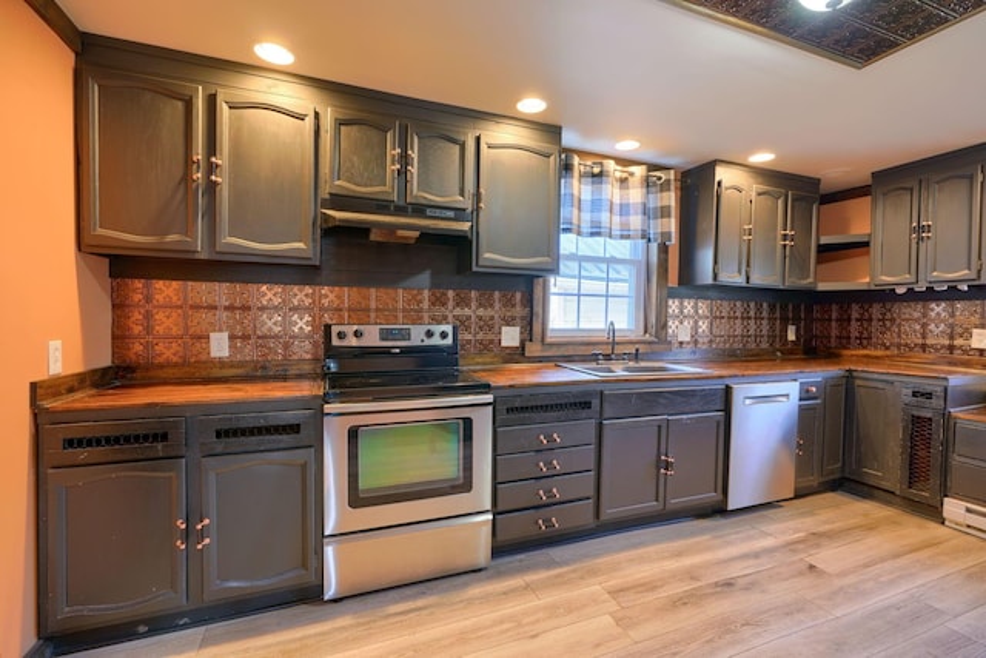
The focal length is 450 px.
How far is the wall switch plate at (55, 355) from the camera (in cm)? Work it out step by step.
Endpoints: (55, 339), (55, 375)
True span ≈ 12.9 cm
Span in the image = 375 - 339 = 36 px
Distance = focal length * true span / span in the image = 450 * 12.9 / 36 = 161.2 cm
